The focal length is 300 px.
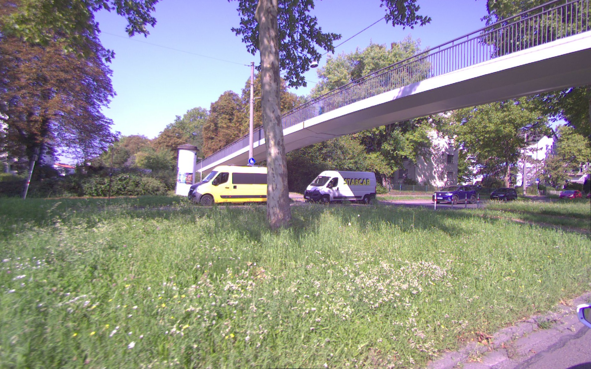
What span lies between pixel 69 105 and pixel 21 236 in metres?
17.1

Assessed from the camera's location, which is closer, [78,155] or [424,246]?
[424,246]

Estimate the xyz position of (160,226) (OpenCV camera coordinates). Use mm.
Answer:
(-2676, 738, 5918)

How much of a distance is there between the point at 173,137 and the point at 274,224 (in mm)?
60092

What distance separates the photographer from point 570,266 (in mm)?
4698

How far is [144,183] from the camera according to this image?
2248cm

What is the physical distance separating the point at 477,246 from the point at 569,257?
1.76 m

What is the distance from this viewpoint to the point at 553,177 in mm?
64915

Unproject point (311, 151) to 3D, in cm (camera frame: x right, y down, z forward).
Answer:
(135, -334, 3022)

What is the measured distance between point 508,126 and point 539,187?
110 feet

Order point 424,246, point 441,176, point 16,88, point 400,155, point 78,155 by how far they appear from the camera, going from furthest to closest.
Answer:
point 441,176, point 400,155, point 78,155, point 16,88, point 424,246

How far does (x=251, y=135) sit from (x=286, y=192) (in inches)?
843

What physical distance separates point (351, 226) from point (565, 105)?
2493 cm

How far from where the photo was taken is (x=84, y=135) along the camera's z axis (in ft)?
67.2

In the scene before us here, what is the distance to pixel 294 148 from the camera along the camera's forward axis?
1282 inches

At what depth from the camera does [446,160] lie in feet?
165

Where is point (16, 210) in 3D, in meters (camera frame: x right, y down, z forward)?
(-5.92, 0.47, 6.37)

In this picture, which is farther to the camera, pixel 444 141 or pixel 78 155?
pixel 444 141

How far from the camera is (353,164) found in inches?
1281

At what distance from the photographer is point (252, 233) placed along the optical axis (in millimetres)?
5083

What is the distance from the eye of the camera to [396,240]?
527 centimetres

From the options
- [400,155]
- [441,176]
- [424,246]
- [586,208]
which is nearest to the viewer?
[424,246]
